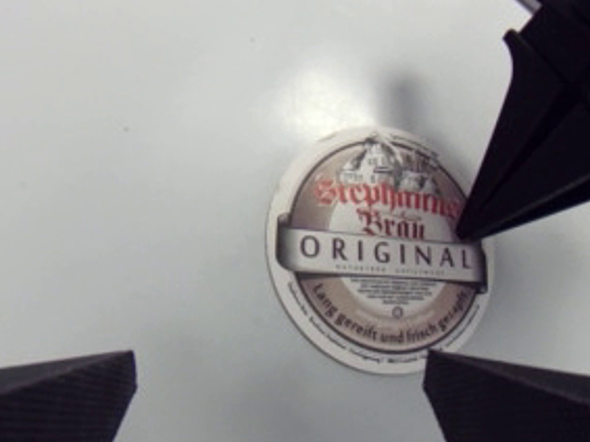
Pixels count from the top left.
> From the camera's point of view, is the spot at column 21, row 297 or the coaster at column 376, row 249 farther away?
The coaster at column 376, row 249
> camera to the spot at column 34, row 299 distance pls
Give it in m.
0.146 m
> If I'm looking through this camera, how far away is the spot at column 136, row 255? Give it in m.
0.160 m
